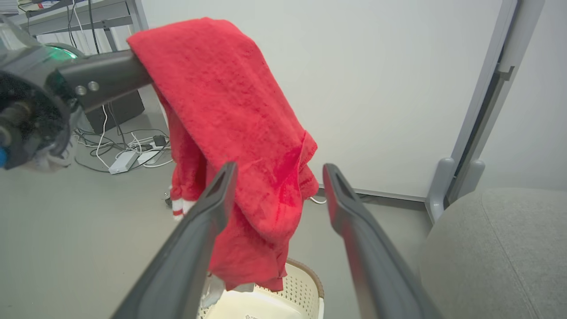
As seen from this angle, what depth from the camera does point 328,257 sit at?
2.146 feet

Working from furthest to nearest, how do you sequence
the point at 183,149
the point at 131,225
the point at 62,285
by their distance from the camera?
the point at 131,225
the point at 62,285
the point at 183,149

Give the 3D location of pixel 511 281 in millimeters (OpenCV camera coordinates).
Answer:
(283, 154, 245)

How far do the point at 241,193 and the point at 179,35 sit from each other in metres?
0.092

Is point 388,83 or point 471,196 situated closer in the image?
point 471,196

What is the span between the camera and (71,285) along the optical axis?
61.6 cm

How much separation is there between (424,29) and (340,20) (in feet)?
0.652

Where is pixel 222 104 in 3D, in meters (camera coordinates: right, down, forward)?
(-0.035, -0.030, 0.126)

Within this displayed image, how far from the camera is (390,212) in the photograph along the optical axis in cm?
79.0

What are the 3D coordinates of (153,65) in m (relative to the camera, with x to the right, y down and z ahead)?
(-0.064, -0.045, 0.106)

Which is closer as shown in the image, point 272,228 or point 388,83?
point 272,228

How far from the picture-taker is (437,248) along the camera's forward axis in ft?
1.337

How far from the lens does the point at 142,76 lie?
112mm

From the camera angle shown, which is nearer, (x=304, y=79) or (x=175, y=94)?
(x=175, y=94)

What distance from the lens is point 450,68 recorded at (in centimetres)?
52.1

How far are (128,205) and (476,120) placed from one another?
127.3 cm

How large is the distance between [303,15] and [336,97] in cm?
23.5

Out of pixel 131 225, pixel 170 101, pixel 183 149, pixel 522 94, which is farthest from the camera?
pixel 131 225

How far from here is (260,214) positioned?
0.128m

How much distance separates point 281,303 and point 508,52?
0.809 meters

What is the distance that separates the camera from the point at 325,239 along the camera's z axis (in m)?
0.710

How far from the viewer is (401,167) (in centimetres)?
70.0

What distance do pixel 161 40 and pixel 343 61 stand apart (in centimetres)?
56.6
